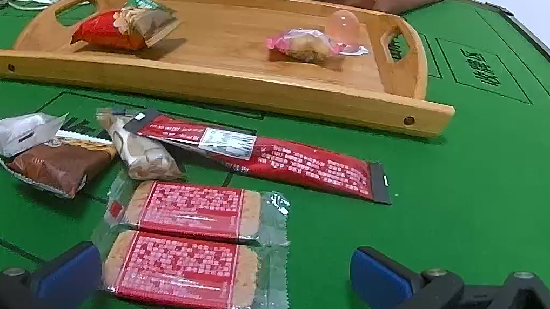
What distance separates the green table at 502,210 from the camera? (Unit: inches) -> 8.1
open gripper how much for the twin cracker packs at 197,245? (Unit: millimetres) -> 88
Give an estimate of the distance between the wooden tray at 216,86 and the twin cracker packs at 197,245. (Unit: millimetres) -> 134
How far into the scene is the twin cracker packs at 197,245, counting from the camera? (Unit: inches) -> 6.8
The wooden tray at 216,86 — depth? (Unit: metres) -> 0.276
